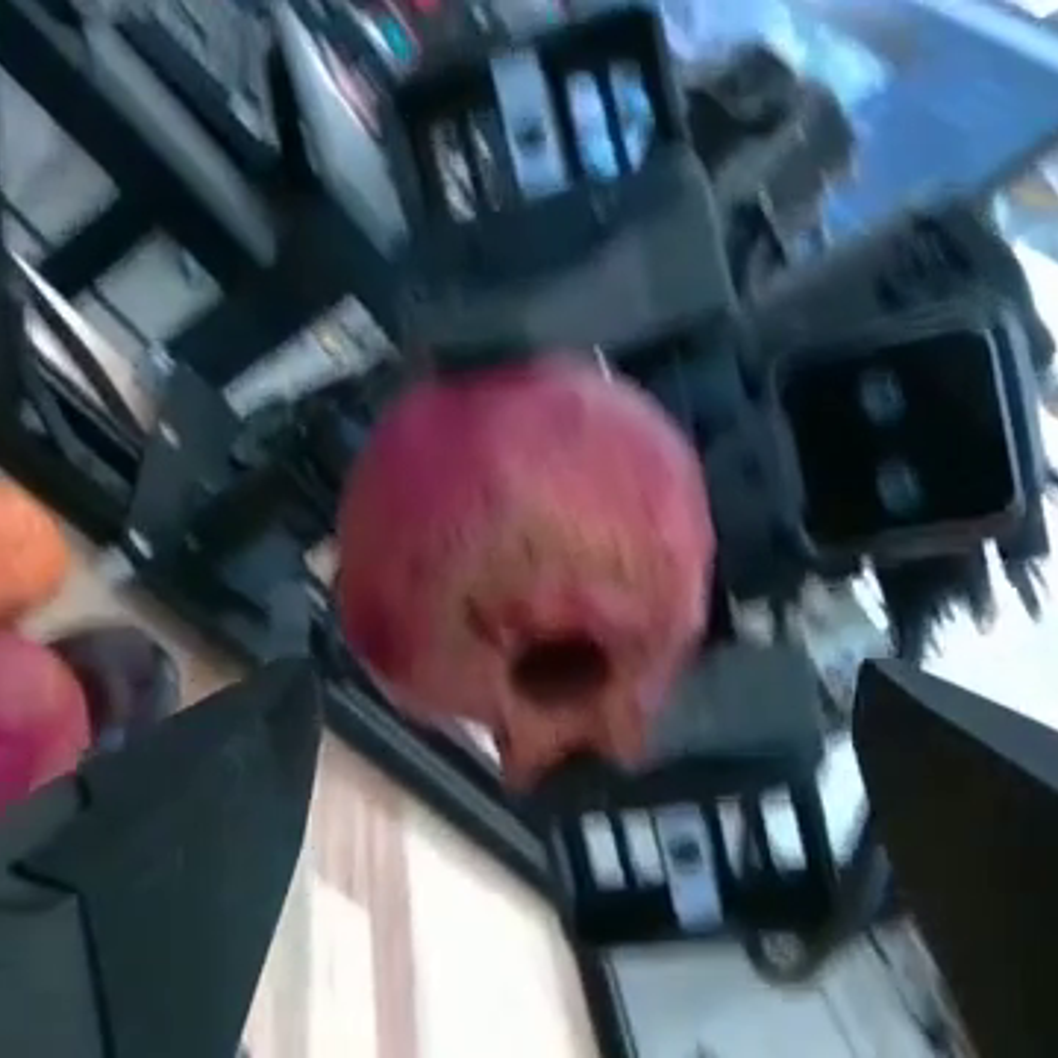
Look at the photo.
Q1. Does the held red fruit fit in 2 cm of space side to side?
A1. No.

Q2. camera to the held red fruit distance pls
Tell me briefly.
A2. Approximately 9.5 cm.

